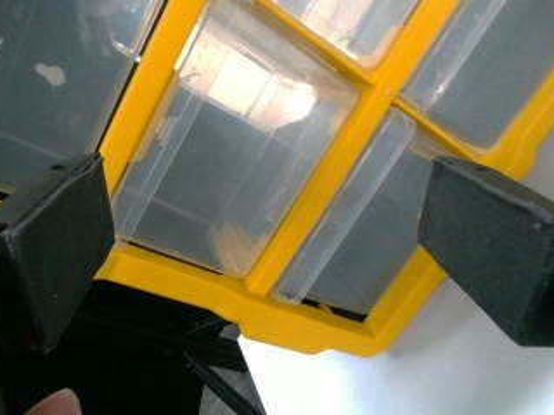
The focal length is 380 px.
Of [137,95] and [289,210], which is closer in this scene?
[137,95]

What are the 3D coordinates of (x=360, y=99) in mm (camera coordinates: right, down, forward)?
(39, -51, 179)

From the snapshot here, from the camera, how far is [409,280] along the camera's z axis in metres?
0.235

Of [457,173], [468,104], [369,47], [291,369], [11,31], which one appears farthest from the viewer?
[291,369]

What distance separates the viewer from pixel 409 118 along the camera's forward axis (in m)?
0.183

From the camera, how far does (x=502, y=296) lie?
3.12 inches

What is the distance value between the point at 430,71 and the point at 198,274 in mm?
145

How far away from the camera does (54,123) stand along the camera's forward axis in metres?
0.142

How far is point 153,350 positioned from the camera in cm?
122.5

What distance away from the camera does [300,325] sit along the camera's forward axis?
0.691ft

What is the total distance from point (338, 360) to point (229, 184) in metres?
0.181

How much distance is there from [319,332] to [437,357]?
0.073 m

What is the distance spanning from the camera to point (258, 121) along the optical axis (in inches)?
6.60

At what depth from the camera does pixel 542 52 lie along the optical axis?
0.207 meters

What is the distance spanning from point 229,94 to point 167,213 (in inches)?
2.36

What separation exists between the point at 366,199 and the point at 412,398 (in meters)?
0.129

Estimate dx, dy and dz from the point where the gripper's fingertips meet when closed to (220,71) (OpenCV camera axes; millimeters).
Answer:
(-18, -51, 45)

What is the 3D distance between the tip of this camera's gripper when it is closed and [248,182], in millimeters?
71

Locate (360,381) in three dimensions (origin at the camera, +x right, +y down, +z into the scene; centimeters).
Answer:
(5.7, 11.9, 26.3)

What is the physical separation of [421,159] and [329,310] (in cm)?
10.3

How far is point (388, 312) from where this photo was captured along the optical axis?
23.8 cm

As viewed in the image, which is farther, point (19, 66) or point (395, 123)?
point (395, 123)

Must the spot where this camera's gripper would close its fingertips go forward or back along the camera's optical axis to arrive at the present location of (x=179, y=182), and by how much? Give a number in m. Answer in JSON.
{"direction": "forward", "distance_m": 0.056}

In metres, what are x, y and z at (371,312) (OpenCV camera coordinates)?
(0.060, 0.067, 0.247)

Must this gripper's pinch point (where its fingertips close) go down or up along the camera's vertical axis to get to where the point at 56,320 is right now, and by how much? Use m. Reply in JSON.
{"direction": "down", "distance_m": 0.028}

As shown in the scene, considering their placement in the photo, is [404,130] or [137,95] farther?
[404,130]

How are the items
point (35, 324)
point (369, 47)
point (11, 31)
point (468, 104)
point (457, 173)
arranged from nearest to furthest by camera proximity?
point (35, 324) → point (457, 173) → point (11, 31) → point (369, 47) → point (468, 104)
